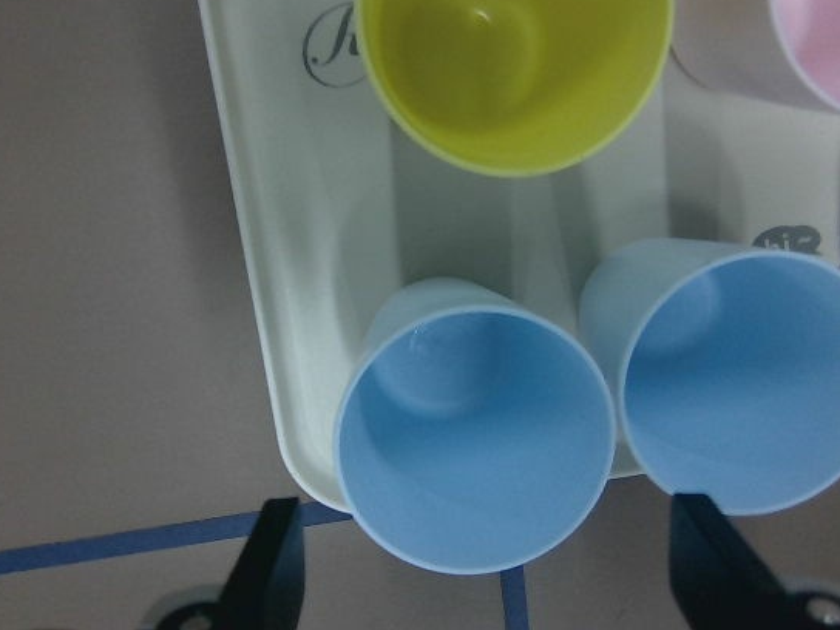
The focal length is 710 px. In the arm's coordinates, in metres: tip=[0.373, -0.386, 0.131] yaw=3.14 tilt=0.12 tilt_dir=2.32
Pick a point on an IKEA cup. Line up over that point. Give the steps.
IKEA cup: at (474, 443)
Going straight down, the gripper lands at: (436, 356)
Offset right in the image ≈ 0.011 m
Offset up in the image ≈ -0.023 m
Image right, in the arm's axes = (cos(yaw), sin(yaw)) = (cos(3.14), sin(3.14)) = (-1.000, 0.002)
Image up, in the arm's axes = (-sin(yaw), cos(yaw)) = (-0.002, -1.000)
Move = offset right · image right + offset up · image up = 0.011 · (-1.000, 0.002) + (-0.023) · (-0.002, -1.000) = (-0.011, 0.023) m
New position = tip + move = (0.373, -0.386) + (-0.011, 0.023) = (0.362, -0.363) m
Distance to move = √((-0.011)² + 0.023²) = 0.025 m
Lined up to begin with (within 0.02 m)? 0.025 ≥ 0.02, so no
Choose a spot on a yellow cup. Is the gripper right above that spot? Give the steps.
Yellow cup: at (514, 22)
Going straight down, the gripper lands at: (436, 356)
Offset right in the image ≈ 0.028 m
Offset up in the image ≈ 0.122 m
Image right, in the arm's axes = (cos(yaw), sin(yaw)) = (cos(3.14), sin(3.14)) = (-1.000, 0.002)
Image up, in the arm's axes = (-sin(yaw), cos(yaw)) = (-0.002, -1.000)
Move = offset right · image right + offset up · image up = 0.028 · (-1.000, 0.002) + 0.122 · (-0.002, -1.000) = (-0.028, -0.122) m
New position = tip + move = (0.373, -0.386) + (-0.028, -0.122) = (0.345, -0.508) m
Distance to move = √((-0.028)² + (-0.122)²) = 0.125 m
Lined up (within 0.02 m)? 0.125 ≥ 0.02, so no
